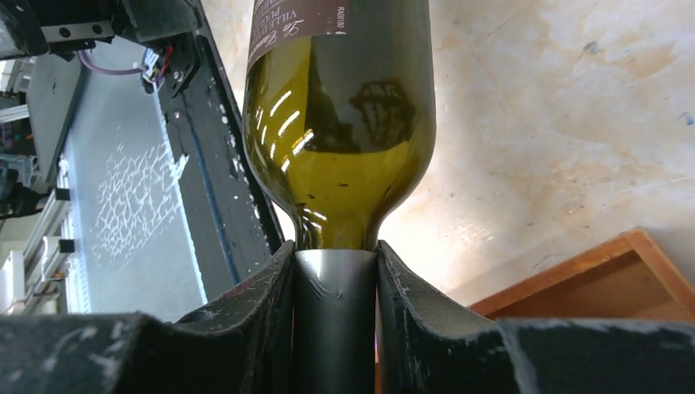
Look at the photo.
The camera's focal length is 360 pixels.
Query: Kindly provide the distance between pixel (57, 140) and pixel (319, 42). (in inches) Leave out the unit.
Result: 37
Query: How much distance separates the camera from pixel (319, 42) in inches? Leave out the unit.
Result: 4
Query: How far is pixel (342, 75) from me, looking through this camera in inches? Leave out the unit.
Result: 4
Query: If I drew a straight line from pixel (323, 369) to pixel (116, 332), how long would it be in inches? Leave out the unit.
Result: 3
Query: Please give distance of pixel (364, 119) from pixel (540, 195). (in inches) Leave out the unit.
Result: 6
